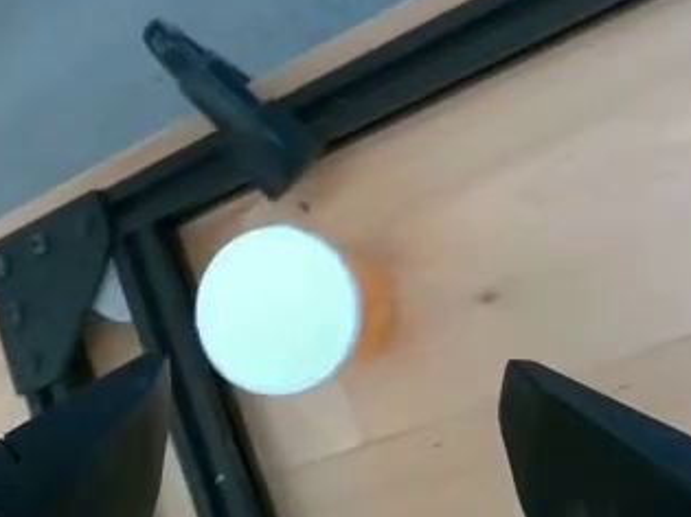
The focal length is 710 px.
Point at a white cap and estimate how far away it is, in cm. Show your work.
Location: (279, 292)
Edges: (278, 226), (278, 393)
Size in the image = 393 − 226 = 167 px
True size ≈ 4.5 cm
Depth = focal length × true size ÷ size in the image = 710 × 4.5 ÷ 167 = 19.1 cm
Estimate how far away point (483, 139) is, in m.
0.237
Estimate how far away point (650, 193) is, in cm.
21.9
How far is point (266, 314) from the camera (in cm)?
19.2
